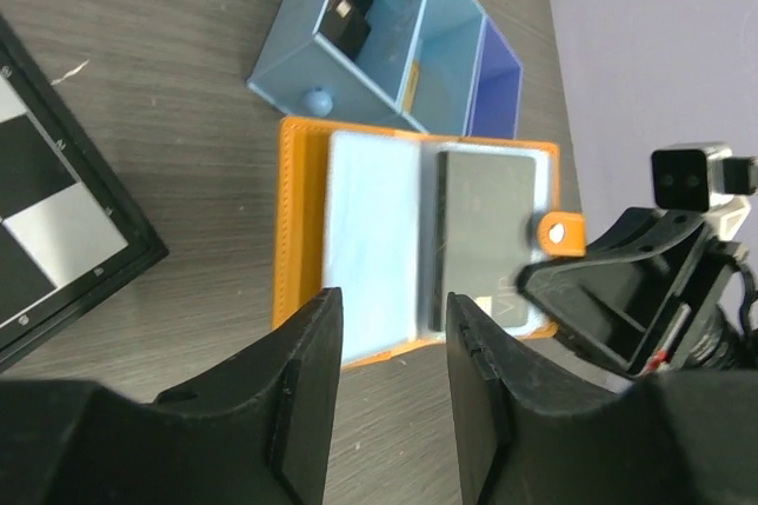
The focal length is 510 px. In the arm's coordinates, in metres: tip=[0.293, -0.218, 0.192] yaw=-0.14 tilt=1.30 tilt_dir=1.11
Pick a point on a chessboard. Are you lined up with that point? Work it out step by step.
Chessboard: at (28, 233)
Spot straight below the gripper: (133, 337)
Error right in the picture ~ -0.059 m
Error up in the picture ~ 0.038 m
Picture right, in the arm's axes = (cos(yaw), sin(yaw)) = (cos(-0.14), sin(-0.14)) = (0.990, -0.140)
Picture up, in the arm's axes = (-sin(yaw), cos(yaw)) = (0.140, 0.990)
Move = error right * picture right + error up * picture up = -0.059 * (0.990, -0.140) + 0.038 * (0.140, 0.990) = (-0.053, 0.046) m
New position = tip + move = (0.293, -0.218) + (-0.053, 0.046) = (0.240, -0.172) m
Length of the move = sqrt((-0.053)**2 + 0.046**2) = 0.070 m
Lined up (within 0.02 m)? 0.070 >= 0.02, so no
